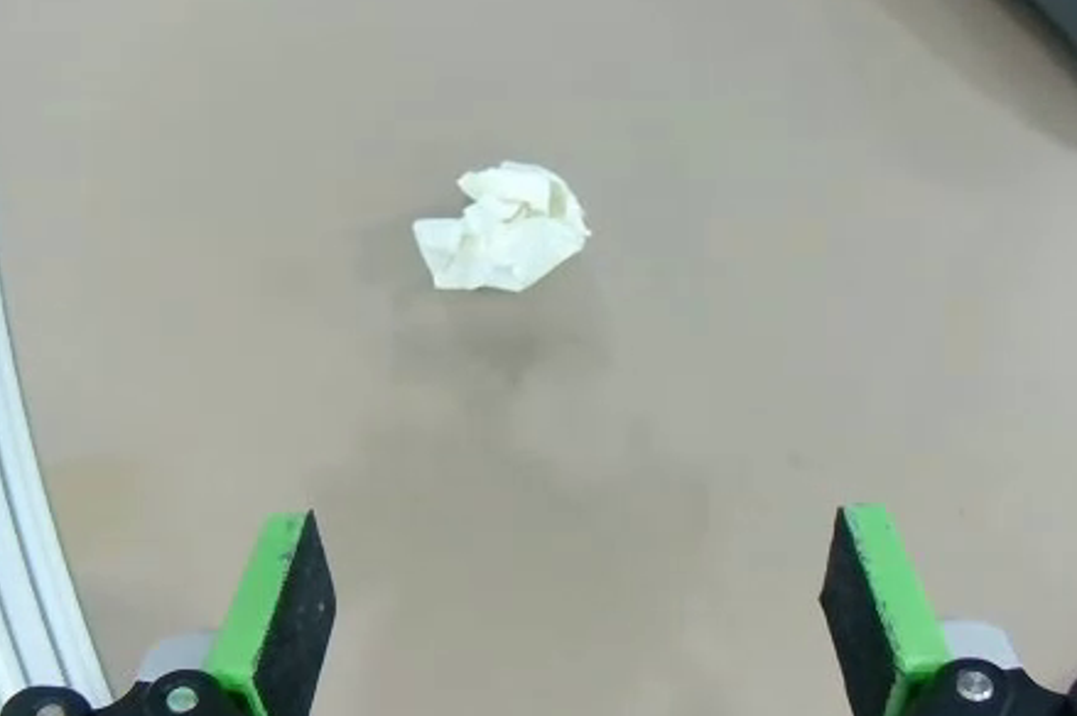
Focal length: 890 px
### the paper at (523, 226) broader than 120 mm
No.

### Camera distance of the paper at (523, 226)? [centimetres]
34.8

